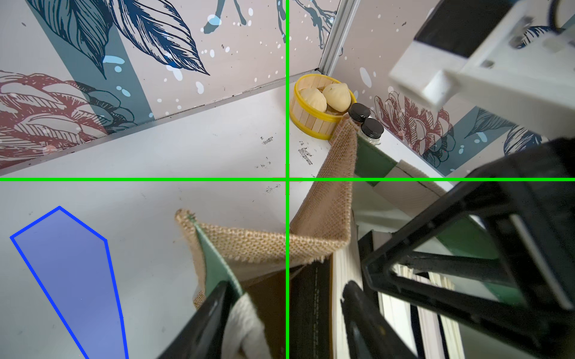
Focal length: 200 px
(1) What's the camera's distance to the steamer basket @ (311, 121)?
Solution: 47.4 centimetres
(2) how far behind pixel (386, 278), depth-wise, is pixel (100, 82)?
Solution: 23.6 centimetres
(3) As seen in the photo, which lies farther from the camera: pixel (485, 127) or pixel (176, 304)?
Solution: Pixel (485, 127)
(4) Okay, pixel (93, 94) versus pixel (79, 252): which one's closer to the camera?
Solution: Pixel (79, 252)
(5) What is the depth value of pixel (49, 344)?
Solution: 21.8 centimetres
